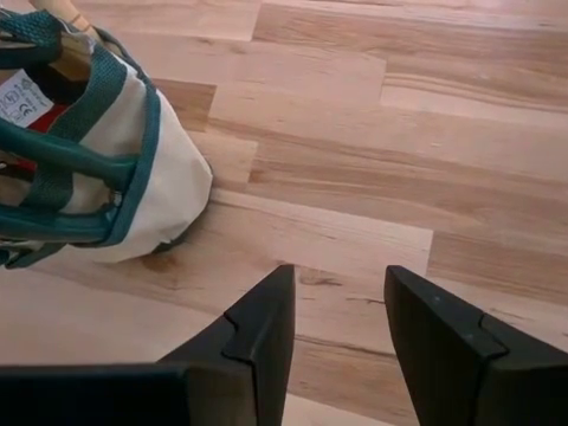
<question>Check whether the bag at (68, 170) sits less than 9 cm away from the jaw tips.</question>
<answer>no</answer>
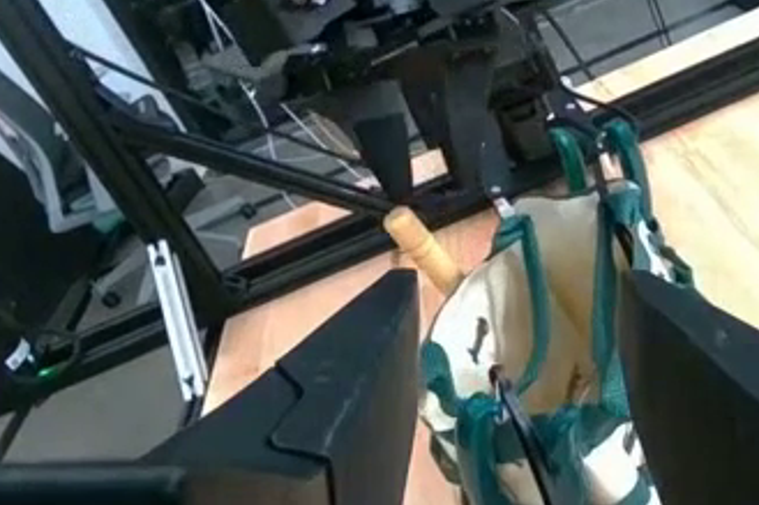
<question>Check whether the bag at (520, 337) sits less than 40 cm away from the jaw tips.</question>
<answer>yes</answer>
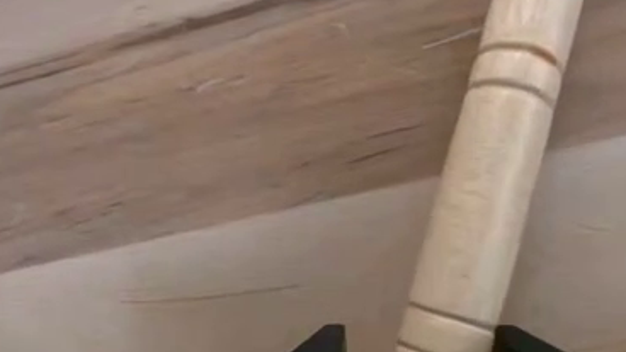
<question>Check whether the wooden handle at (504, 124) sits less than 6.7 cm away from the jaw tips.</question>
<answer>yes</answer>
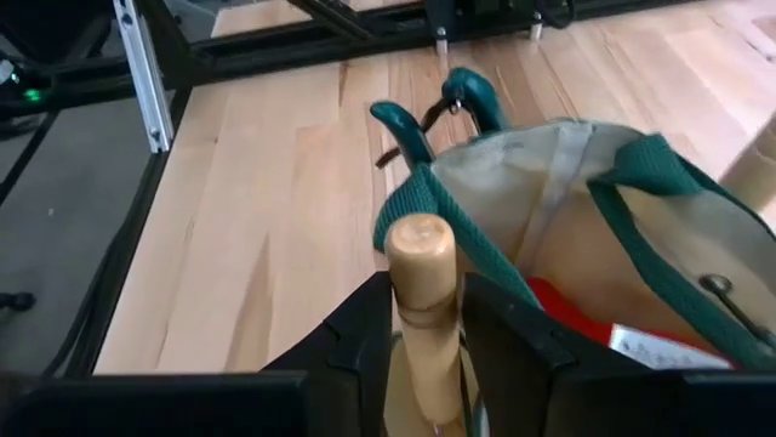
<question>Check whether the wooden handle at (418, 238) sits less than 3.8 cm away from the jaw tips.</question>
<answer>yes</answer>
